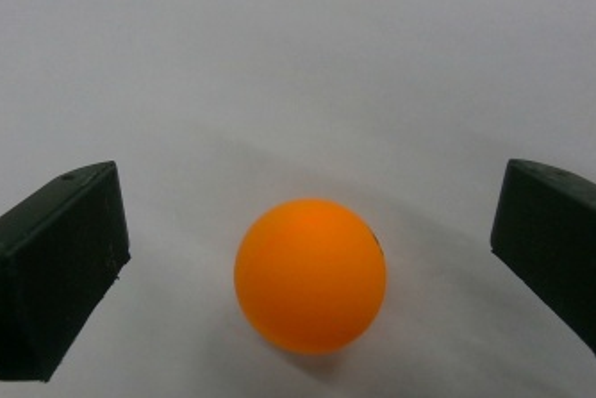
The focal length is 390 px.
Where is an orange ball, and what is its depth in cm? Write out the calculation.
Location: (311, 275)
Opposite edges: (256, 222), (365, 330)
Apparent span = √((365 − 256)² + (330 − 222)²) = 153 px
Actual span ≈ 3.9 cm
Distance = focal length × actual span ÷ apparent span = 390 × 3.9 ÷ 153 = 9.9 cm
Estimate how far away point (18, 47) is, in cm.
18.6
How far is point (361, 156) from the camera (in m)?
0.136
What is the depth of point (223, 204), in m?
0.139
